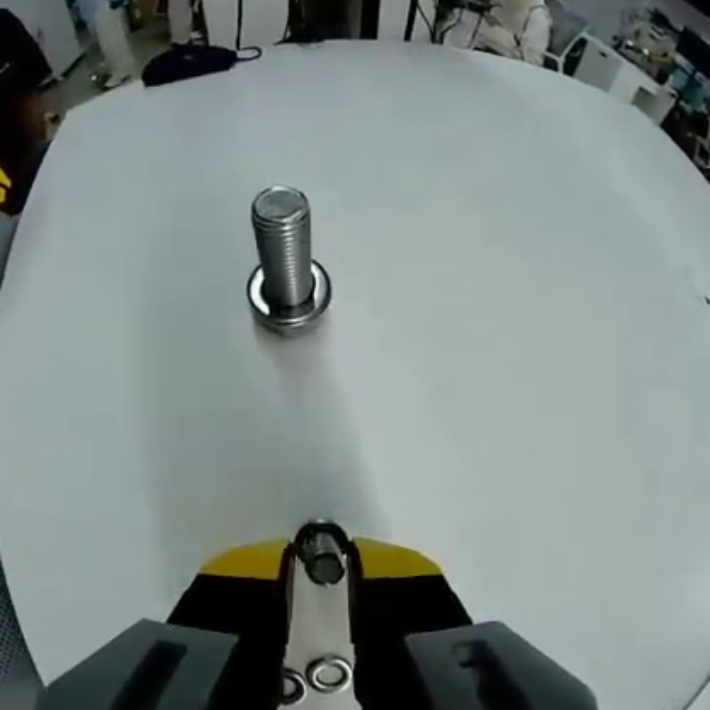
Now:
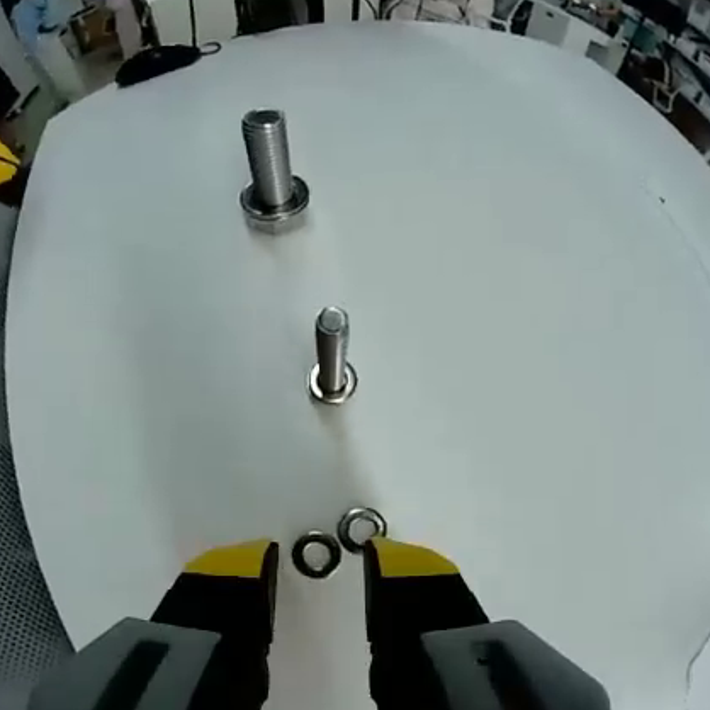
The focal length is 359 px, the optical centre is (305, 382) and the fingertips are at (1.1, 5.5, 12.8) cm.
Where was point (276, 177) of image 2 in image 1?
[292, 278]
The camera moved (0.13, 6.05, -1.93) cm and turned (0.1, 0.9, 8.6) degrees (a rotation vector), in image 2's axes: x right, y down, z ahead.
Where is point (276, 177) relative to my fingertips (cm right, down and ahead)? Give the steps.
In image 1: (292, 278)
Lens distortion: too large to triangulate
Depth by eye ≈ 15.1 cm
Right of the camera ≈ -1.4 cm
Down from the camera ≈ -9.8 cm
From the fingertips = (right, down, depth) - fingertips = (-1.4, -9.8, 15.1) - (1.1, 5.5, 12.8) = (-2.5, -15.3, 2.3) cm
Between the fingers? no
